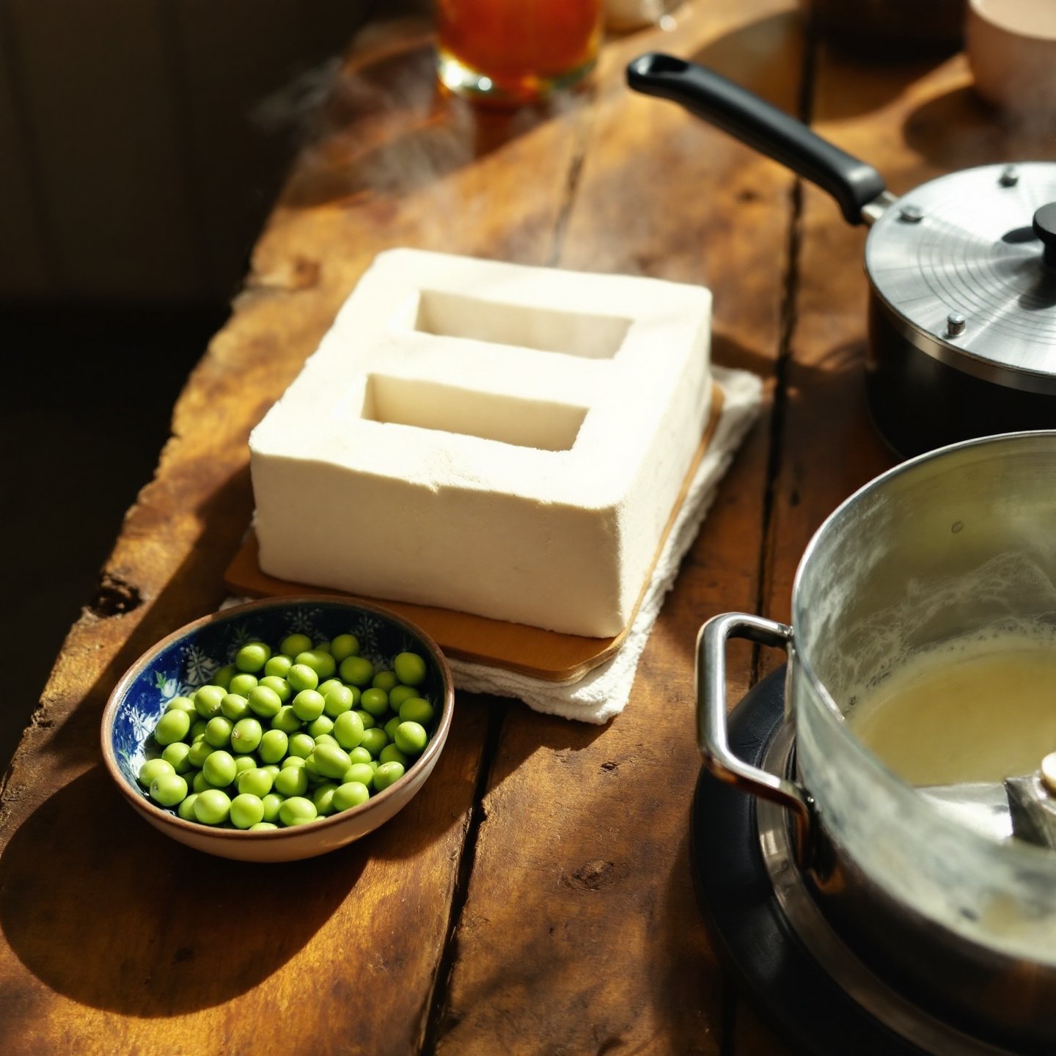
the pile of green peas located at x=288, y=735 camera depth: 71 cm
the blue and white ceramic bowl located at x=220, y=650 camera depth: 74 cm
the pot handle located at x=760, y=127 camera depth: 87 cm
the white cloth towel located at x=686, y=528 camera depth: 81 cm
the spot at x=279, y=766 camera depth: 70 cm
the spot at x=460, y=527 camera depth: 74 cm
